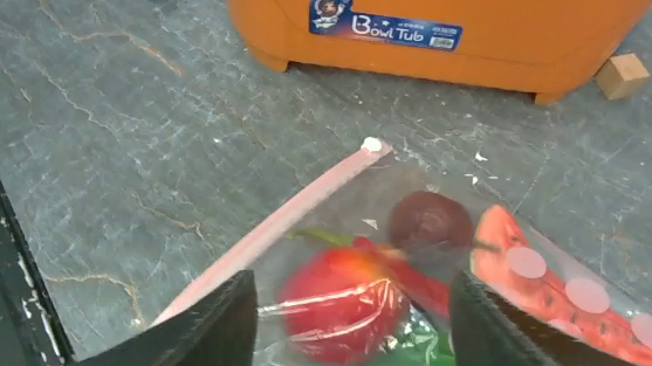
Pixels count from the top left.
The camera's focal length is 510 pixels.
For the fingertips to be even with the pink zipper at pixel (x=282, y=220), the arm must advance 14.1 cm.
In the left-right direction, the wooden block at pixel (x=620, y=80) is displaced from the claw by 24.8 cm to the right.
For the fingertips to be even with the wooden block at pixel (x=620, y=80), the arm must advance 32.0 cm.
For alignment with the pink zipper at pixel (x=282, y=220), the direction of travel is left.
